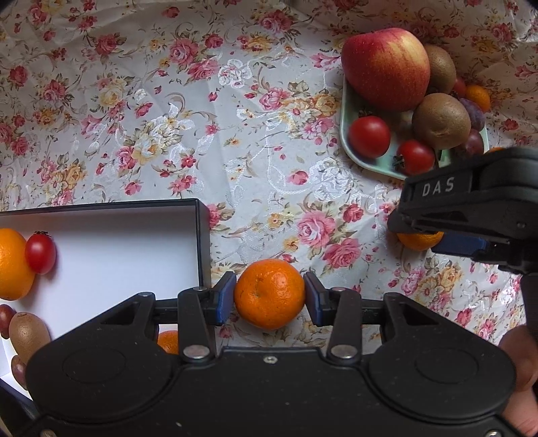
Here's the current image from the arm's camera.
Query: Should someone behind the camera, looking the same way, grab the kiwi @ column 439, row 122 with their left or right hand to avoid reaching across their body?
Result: right
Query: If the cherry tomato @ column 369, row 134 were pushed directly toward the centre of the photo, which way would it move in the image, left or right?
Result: left
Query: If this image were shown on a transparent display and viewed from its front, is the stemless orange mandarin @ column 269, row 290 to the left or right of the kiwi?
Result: left
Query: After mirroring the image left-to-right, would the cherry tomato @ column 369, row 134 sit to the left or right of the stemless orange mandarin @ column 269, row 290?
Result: left
